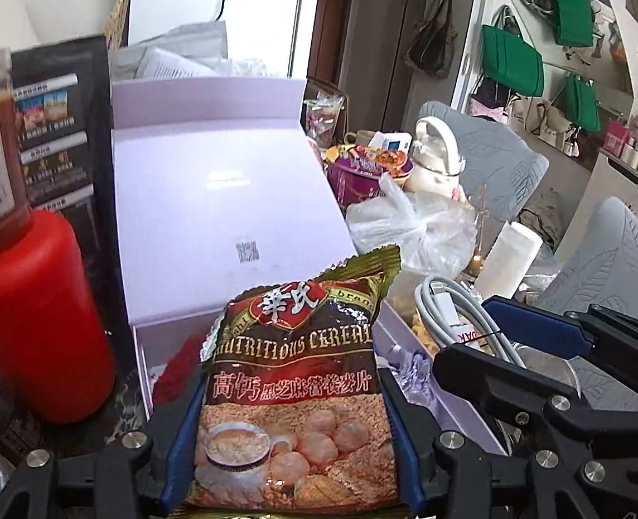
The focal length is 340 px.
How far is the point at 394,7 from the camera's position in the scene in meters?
2.436

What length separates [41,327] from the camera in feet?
0.505

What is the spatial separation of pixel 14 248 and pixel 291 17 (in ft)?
2.999

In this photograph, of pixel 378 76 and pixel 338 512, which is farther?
pixel 378 76

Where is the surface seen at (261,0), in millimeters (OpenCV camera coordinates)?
(-131, -695, 713)

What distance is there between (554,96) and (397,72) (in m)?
1.368

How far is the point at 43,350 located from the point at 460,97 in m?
2.069

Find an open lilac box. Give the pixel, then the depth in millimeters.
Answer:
(207, 197), 309 millimeters

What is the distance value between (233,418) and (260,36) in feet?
3.135

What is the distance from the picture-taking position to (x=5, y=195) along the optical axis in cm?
13.0

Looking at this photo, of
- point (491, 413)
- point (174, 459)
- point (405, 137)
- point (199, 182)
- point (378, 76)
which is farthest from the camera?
point (378, 76)

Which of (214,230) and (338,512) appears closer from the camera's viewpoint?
(338,512)

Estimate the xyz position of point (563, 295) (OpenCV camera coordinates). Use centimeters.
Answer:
(50.1, 6.2, 56.6)

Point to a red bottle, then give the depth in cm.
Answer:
[34, 320], 14.8 cm

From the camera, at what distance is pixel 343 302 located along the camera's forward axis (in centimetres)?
10.0

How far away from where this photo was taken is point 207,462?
7.8 centimetres

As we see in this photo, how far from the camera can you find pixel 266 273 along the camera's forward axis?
296mm

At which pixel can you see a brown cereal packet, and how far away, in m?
(291, 409), 0.086 m

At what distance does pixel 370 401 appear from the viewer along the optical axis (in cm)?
8.7

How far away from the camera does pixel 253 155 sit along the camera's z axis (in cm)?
35.2
